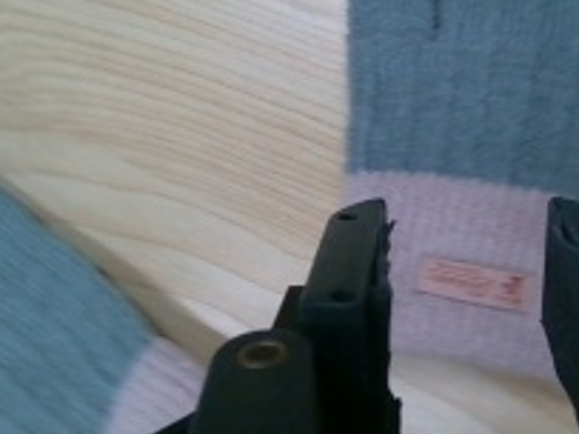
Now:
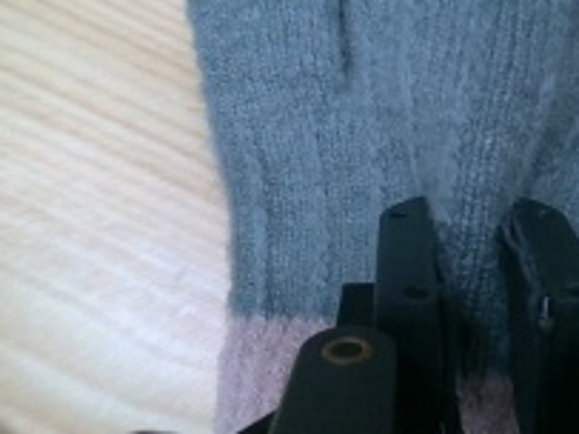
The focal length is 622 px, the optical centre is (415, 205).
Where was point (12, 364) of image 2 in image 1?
[195, 269]
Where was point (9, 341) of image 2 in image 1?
[194, 254]
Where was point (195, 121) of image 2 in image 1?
[320, 97]
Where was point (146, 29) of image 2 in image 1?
[287, 40]
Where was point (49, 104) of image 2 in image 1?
[222, 93]
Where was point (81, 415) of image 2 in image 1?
[242, 302]
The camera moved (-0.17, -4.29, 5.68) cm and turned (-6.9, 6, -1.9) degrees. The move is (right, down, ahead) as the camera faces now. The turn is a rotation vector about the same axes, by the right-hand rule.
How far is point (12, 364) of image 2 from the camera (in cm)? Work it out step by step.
In image 1: (195, 269)
Lens distortion: small
Without the rotation = (195, 269) rotated by (6.9, -6, 1.9) degrees = (119, 186)
Parallax in y = 186 - 364 = -178 px
Pixels from centre = 186 - 205 = -19 px
Depth = (focal length · move down - pixels from centre · move ahead) / parallax = (622 · (-4.29) - (-19) · 5.68) / (-178) = (-2668.38 - (-107.92)) / (-178) = -2560.46 / (-178) = 14.4 cm
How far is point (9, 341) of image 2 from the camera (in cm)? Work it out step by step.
In image 1: (194, 254)
Lens distortion: small
Without the rotation = (194, 254) rotated by (6.9, -6, 1.9) degrees = (118, 171)
Parallax in y = 171 - 341 = -170 px
Pixels from centre = 171 - 205 = -34 px
Depth = (focal length · move down - pixels from centre · move ahead) / parallax = (622 · (-4.29) - (-34) · 5.68) / (-170) = (-2668.38 - (-193.12)) / (-170) = -2475.26 / (-170) = 14.6 cm
